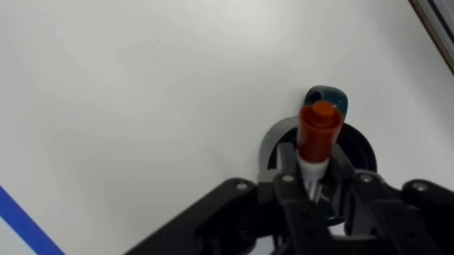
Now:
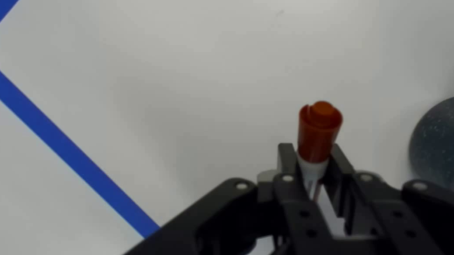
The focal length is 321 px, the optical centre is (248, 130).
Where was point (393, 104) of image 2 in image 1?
[245, 122]
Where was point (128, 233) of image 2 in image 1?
[3, 235]
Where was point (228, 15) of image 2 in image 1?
[114, 42]
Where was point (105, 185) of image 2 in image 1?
out of view
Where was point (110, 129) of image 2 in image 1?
out of view
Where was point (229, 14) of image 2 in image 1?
[116, 41]
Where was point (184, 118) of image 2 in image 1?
[70, 124]
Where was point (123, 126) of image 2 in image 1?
[10, 128]
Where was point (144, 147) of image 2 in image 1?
[29, 149]
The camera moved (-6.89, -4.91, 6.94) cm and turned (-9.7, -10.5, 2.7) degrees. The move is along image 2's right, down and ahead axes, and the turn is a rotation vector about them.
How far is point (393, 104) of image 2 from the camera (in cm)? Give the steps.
Match in image 1: (245, 122)
Lens distortion: small
With the camera's turn undone = (245, 122) rotated by (9.7, 10.5, -2.7) degrees = (303, 65)
Parallax in x = 303 − 393 = -90 px
Pixels from centre = 303 − 248 = 55 px
Depth = (focal length × move right − pixels from centre × move ahead) / parallax = (321 × (-6.89) − 55 × 6.94) / (-90) = (-2211.69 − 381.7) / (-90) = -2593.39 / (-90) = 28.8 cm
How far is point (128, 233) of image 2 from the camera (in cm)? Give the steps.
Match in image 1: (3, 235)
Lens distortion: small
With the camera's turn undone = (3, 235) rotated by (9.7, 10.5, -2.7) degrees = (96, 178)
Parallax in y = 178 − 233 = -55 px
Pixels from centre = 178 − 130 = 48 px
Depth = (focal length × move down − pixels from centre × move ahead) / parallax = (321 × (-4.91) − 48 × 6.94) / (-55) = (-1576.11 − 333.12) / (-55) = -1909.23 / (-55) = 34.7 cm
